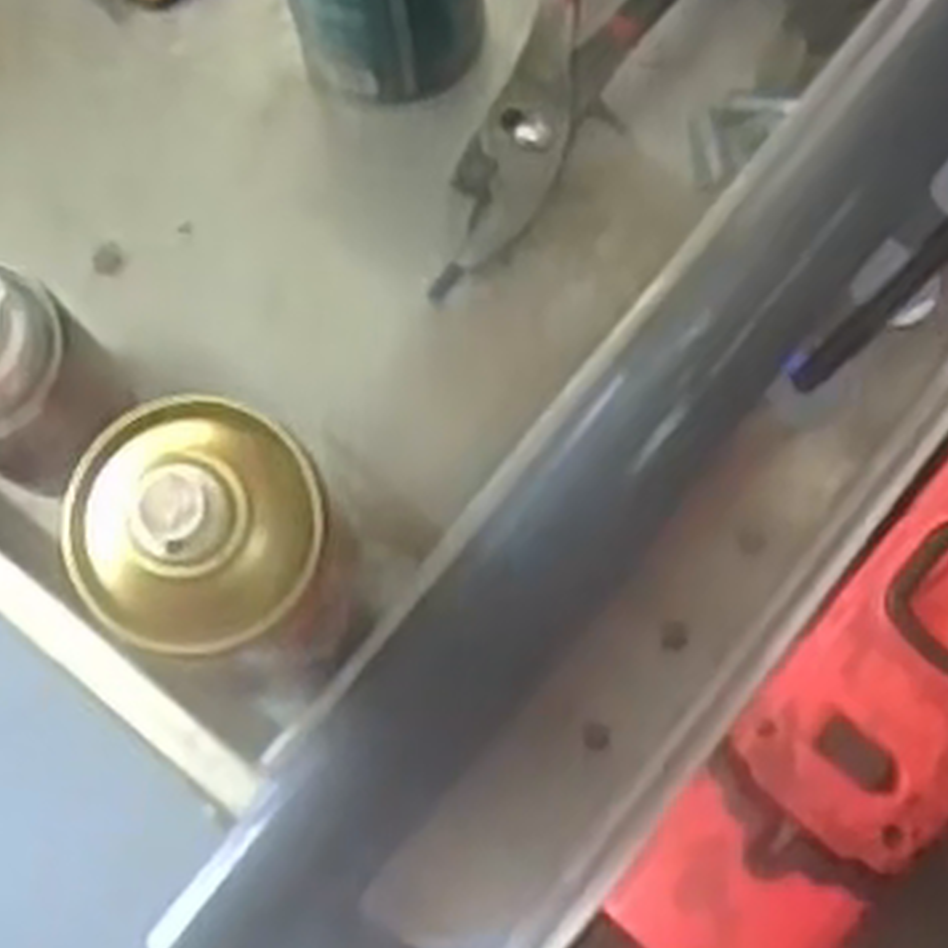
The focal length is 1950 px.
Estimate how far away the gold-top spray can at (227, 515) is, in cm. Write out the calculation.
Edges: (60, 545), (349, 545)
Real size ≈ 7.9 cm
Size in the image = 349 - 60 = 289 px
Depth = focal length * real size / size in the image = 1950 * 7.9 / 289 = 53.3 cm
